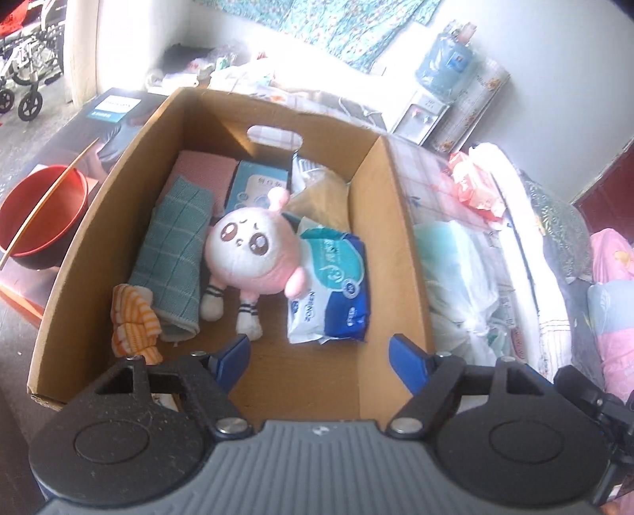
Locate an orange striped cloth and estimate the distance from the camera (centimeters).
<133, 321>, 20.3cm
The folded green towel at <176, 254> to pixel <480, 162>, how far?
around 77.2cm
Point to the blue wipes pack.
<333, 285>
